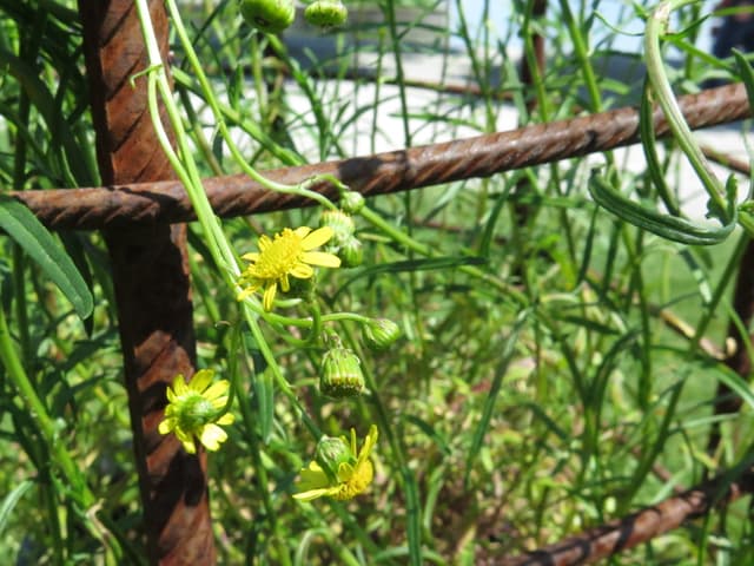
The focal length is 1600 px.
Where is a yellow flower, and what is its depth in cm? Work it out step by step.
Position in the image: (285, 261)
Opposite edges: (238, 296), (331, 234)
Apparent span = √((331 − 238)² + (296 − 234)²) = 112 px
Real span ≈ 2.0 cm
Distance = focal length × real span / apparent span = 1600 × 2.0 / 112 = 28.6 cm
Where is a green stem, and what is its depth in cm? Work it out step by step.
Position in the image: (430, 254)
Opposite edges: (359, 214), (528, 301)
Apparent span = √((528 − 359)² + (301 − 214)²) = 190 px
Real span ≈ 4.4 cm
Distance = focal length × real span / apparent span = 1600 × 4.4 / 190 = 37.1 cm
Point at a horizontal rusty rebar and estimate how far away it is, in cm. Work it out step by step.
Position in the image: (376, 166)
Opposite edges: (46, 219), (747, 107)
Apparent span = √((747 − 46)² + (219 − 107)²) = 710 px
Real span ≈ 14.9 cm
Distance = focal length × real span / apparent span = 1600 × 14.9 / 710 = 33.6 cm
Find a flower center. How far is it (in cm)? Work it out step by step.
Position in the image: (278, 256)
Opposite edges: (258, 277), (297, 236)
Apparent span = √((297 − 258)² + (277 − 236)²) = 57 px
Real span ≈ 1.0 cm
Distance = focal length × real span / apparent span = 1600 × 1.0 / 57 = 28.1 cm
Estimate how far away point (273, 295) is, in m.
0.29
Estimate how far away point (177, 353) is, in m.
0.35
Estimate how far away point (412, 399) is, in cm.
55.4
